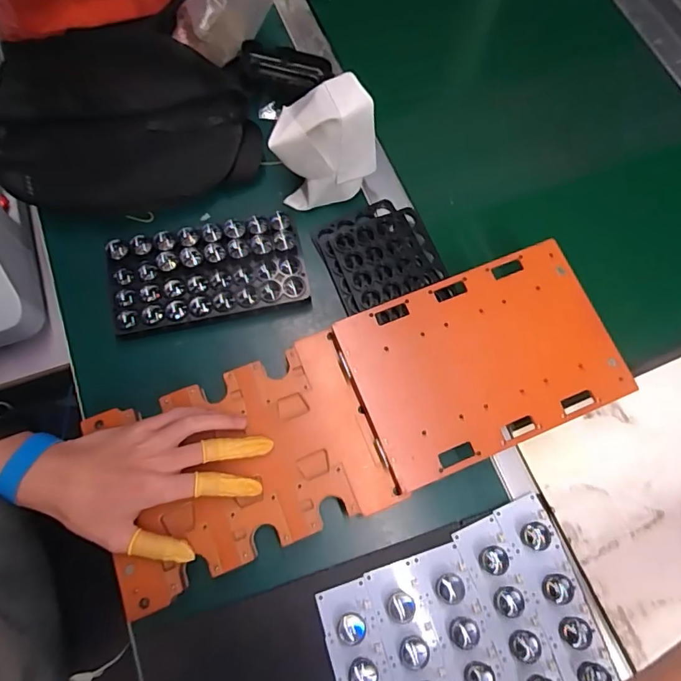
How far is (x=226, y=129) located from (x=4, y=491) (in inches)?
15.87

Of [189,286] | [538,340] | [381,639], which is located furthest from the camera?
[189,286]

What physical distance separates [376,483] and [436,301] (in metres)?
0.173

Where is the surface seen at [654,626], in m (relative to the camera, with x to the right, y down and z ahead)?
(0.270, 0.246, 0.415)

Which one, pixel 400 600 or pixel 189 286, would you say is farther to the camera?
pixel 189 286

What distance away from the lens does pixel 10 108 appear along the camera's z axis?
517mm

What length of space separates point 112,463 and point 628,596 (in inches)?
17.64

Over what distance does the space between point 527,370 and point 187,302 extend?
1.092 ft

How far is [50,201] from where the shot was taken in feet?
1.638

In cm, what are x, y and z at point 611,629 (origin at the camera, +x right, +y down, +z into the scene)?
(22.9, 24.4, 40.7)

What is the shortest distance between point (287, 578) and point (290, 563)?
1.2 cm

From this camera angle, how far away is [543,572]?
1.387 feet

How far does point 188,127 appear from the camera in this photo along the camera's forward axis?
0.522 metres

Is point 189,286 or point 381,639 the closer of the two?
point 381,639

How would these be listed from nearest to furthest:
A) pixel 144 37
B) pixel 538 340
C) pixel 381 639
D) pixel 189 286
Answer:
pixel 381 639, pixel 538 340, pixel 189 286, pixel 144 37

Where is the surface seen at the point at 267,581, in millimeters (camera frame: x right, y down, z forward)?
(-64, 211, 422)

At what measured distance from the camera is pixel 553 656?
0.399 metres

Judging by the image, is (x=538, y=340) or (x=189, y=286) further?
(x=189, y=286)

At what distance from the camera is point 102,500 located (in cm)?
37.5

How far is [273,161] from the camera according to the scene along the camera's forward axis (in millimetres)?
558

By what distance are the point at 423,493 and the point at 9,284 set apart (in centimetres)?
56.3

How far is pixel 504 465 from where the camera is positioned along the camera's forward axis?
455mm

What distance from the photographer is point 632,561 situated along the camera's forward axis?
16.77 inches
